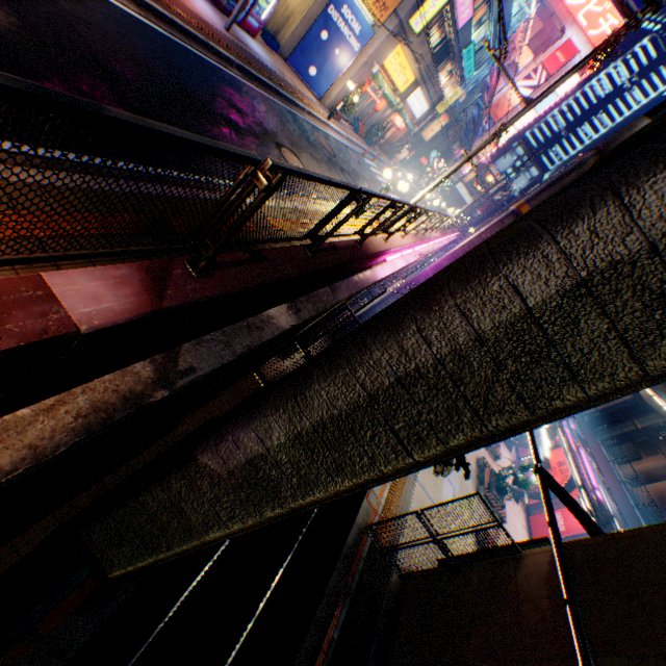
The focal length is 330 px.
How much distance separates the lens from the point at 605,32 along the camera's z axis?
160 ft

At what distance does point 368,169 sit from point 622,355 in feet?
76.2

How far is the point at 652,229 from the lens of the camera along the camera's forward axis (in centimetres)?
214

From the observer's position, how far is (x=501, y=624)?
959 centimetres

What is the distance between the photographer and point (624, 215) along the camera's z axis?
7.15ft

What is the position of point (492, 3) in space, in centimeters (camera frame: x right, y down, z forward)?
(1068, -2202, 2227)

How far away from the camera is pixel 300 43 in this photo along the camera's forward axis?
59.1ft

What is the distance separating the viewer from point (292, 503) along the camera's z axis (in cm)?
417

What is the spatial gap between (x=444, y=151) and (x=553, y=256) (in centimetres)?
4844

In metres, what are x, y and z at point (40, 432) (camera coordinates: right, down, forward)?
(-2.12, 0.72, 2.40)

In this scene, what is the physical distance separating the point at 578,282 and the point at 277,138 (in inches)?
455

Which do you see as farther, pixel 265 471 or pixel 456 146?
pixel 456 146

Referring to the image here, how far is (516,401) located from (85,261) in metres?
4.50

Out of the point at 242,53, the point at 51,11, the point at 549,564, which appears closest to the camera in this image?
the point at 51,11

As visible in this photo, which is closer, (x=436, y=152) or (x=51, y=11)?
(x=51, y=11)

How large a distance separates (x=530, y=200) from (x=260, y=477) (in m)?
14.9

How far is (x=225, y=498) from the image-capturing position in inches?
184

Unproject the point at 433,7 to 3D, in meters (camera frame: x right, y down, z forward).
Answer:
(5.40, -17.47, 17.89)

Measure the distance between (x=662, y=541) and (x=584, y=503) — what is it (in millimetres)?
4355

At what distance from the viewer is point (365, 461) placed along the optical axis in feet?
11.6

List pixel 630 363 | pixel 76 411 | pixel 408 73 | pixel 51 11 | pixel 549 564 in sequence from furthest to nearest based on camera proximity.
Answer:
pixel 408 73 > pixel 549 564 > pixel 51 11 > pixel 76 411 > pixel 630 363

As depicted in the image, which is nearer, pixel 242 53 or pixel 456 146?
pixel 242 53

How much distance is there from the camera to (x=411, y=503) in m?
16.5
